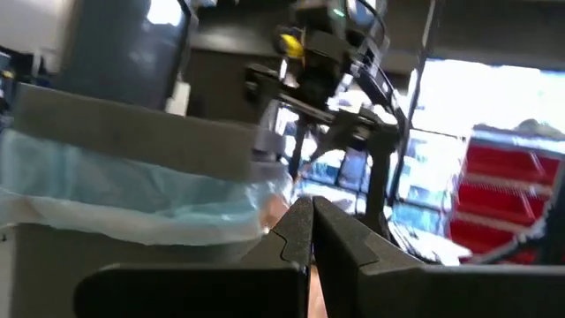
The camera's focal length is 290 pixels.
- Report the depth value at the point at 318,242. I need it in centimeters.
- About 8.9 centimeters
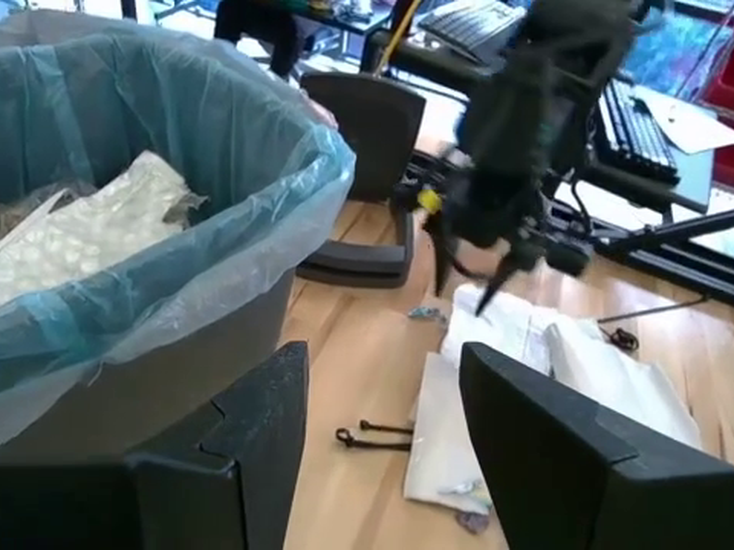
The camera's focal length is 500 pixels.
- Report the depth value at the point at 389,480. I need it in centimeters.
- About 41.4 centimeters
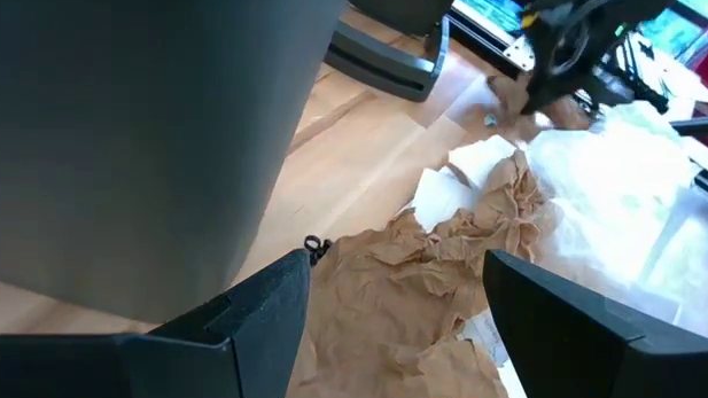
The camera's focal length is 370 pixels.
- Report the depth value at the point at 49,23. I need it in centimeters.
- About 8.9 centimeters
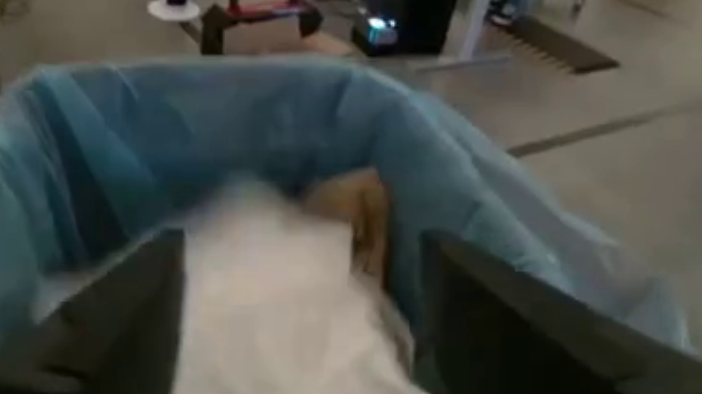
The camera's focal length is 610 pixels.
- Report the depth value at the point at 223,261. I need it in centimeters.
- About 28.2 centimeters
